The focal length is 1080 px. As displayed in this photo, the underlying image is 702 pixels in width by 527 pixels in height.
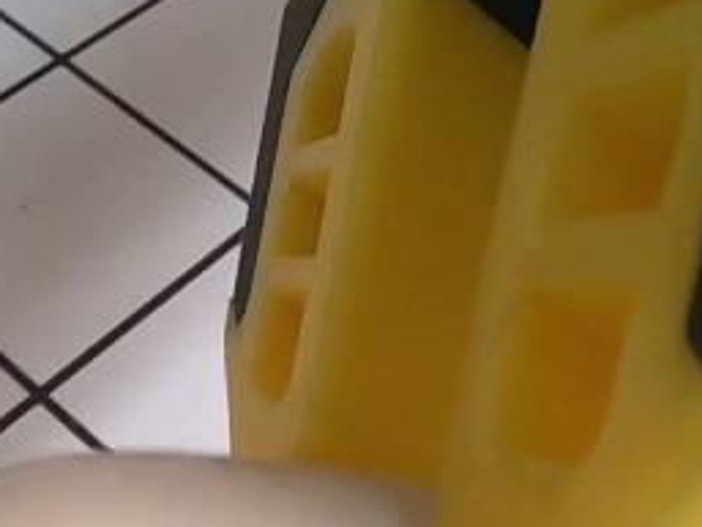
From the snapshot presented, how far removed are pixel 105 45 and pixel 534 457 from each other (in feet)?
1.181

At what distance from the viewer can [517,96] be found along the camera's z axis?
0.322 feet

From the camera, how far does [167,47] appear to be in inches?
15.81

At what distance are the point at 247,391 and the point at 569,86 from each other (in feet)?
0.156

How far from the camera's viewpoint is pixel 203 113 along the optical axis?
1.259 ft

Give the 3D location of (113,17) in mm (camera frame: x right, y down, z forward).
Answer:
(-89, -91, 408)

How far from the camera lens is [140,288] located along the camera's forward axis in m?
0.333

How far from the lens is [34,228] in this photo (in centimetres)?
34.0

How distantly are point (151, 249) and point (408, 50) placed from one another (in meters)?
0.259

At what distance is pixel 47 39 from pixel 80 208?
8.2 centimetres

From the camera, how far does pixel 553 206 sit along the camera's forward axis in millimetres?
67

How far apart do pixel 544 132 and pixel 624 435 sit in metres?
0.022

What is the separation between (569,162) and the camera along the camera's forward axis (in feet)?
0.220

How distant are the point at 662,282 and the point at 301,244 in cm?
5.1

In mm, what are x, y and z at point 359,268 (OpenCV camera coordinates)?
(0, 1, 89)

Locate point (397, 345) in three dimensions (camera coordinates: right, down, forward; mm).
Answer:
(4, 7, 91)

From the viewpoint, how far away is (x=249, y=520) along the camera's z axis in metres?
0.067

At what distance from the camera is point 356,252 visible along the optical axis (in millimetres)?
89
